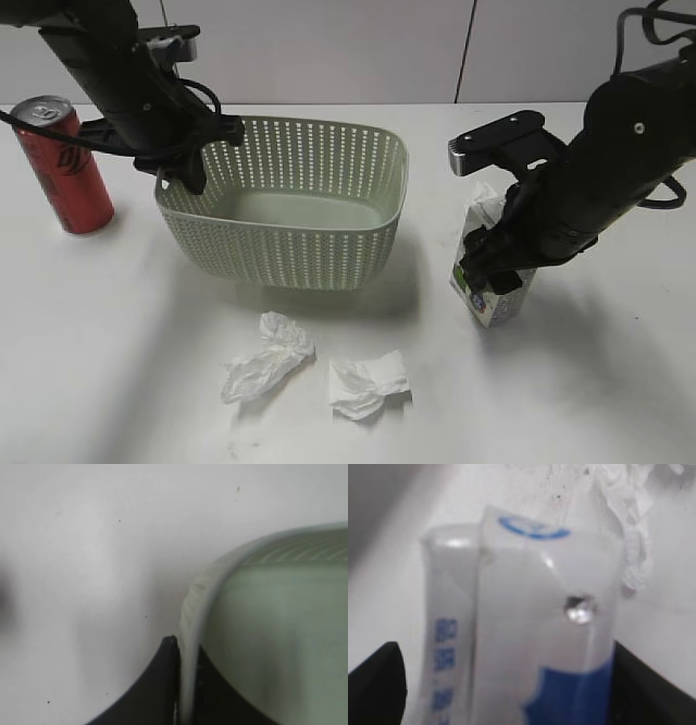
* **range to the carton located at column 525, row 675 from gripper tips:** 61 millimetres
